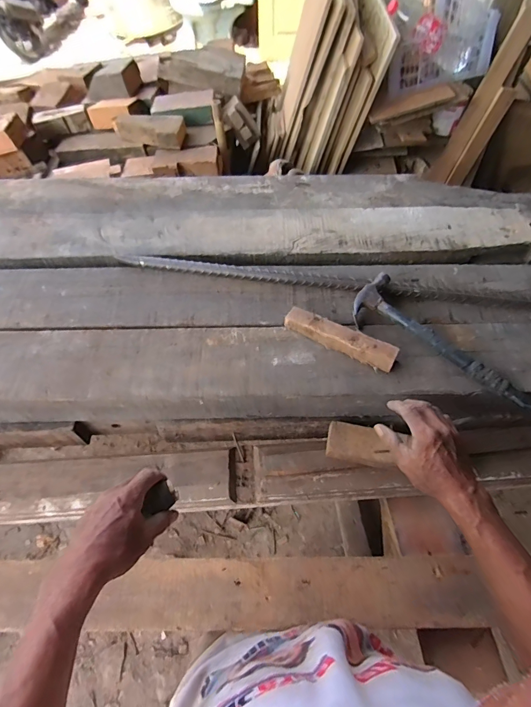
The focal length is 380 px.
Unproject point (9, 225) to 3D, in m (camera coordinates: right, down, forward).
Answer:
(-0.570, -0.285, 0.844)

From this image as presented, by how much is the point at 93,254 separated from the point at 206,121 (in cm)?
73.8

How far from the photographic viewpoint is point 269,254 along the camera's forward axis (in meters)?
0.790

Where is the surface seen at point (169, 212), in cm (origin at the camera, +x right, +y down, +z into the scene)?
(-22.0, -32.3, 86.5)

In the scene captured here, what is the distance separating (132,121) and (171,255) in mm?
728

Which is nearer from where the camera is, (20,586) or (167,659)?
(20,586)

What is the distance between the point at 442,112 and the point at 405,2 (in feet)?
1.470

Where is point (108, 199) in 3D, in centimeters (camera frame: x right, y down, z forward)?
(-37.7, -36.8, 90.5)

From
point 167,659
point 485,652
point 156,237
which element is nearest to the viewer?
point 485,652

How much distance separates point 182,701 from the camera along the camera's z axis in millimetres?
455

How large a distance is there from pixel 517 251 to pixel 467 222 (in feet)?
0.411

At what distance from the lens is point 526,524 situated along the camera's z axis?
134.7 centimetres

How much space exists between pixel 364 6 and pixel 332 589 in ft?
5.320

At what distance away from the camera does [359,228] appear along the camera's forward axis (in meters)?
0.821

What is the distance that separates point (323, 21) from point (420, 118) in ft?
1.381

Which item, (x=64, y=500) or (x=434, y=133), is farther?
(x=434, y=133)

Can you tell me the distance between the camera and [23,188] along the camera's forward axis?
930 millimetres

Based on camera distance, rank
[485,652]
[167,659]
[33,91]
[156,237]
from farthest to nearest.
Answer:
[33,91], [167,659], [156,237], [485,652]

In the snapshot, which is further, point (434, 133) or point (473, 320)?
point (434, 133)

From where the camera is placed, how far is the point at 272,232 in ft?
2.688

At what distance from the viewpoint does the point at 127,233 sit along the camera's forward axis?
824 millimetres

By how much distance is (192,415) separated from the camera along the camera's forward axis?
26.03 inches

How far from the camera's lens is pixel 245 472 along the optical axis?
667mm
